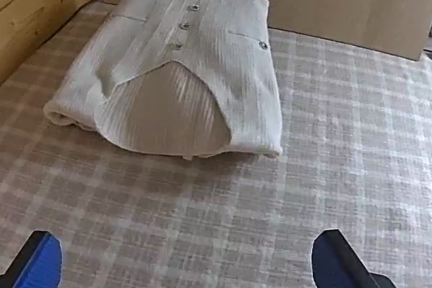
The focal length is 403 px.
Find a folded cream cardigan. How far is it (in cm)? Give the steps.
Location: (180, 69)
Edge pixels: (80, 51), (279, 90)
Span in pixels = √((279 - 80)² + (90 - 51)²) = 203 px
Real span ≈ 23.9 cm
Depth = focal length · real span / span in pixels = 403 · 23.9 / 203 = 47.4 cm
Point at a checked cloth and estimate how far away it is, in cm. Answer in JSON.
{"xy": [226, 270], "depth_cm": 34.6}
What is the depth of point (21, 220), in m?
0.372
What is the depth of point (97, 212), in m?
0.385
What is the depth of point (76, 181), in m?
0.410
